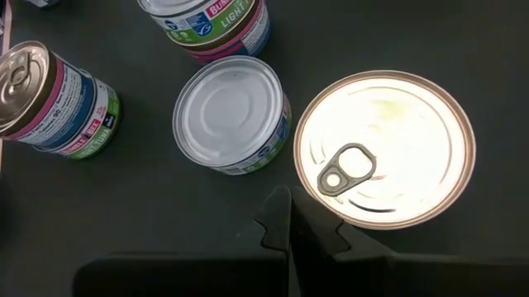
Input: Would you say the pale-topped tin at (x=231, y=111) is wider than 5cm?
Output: Yes.
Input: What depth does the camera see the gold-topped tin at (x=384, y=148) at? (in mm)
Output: 137mm.
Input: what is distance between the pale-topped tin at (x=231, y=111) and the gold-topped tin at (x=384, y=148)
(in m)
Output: 0.100m.
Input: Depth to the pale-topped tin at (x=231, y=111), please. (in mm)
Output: 185mm.
